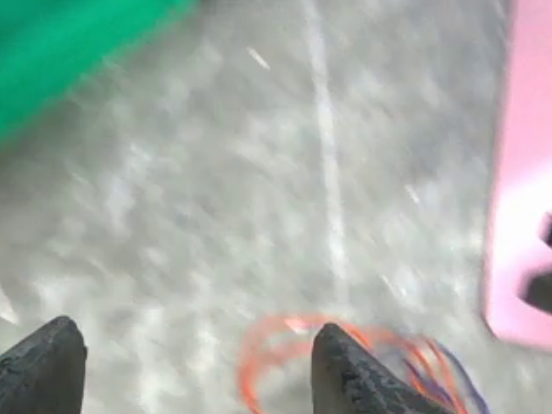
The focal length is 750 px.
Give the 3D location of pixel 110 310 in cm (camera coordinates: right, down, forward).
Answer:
(-7.2, 4.5, 32.2)

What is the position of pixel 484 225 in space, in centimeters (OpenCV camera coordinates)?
(11.4, 1.1, 42.3)

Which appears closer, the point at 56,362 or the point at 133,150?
the point at 56,362

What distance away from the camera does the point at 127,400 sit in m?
0.320

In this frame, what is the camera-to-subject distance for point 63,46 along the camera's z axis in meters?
0.288

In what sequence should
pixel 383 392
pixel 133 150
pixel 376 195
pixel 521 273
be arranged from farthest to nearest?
1. pixel 521 273
2. pixel 376 195
3. pixel 133 150
4. pixel 383 392

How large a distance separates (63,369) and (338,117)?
281 millimetres

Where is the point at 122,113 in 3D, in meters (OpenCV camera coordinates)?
(-0.070, -0.042, 0.337)

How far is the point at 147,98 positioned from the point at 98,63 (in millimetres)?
42

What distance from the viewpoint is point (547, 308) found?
0.953 feet

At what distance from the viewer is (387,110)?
405 mm

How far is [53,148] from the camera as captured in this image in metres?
0.321

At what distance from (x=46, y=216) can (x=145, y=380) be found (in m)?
0.083

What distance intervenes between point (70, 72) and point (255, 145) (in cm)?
10.3

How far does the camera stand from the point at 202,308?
0.342 metres

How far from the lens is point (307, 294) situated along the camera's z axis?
0.367 m

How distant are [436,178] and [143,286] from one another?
0.570 ft

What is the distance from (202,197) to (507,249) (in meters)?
0.182

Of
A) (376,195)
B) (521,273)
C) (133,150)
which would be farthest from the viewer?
(521,273)

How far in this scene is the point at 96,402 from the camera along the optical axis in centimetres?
31.3

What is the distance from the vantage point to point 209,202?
1.150 feet

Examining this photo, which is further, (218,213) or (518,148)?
(518,148)
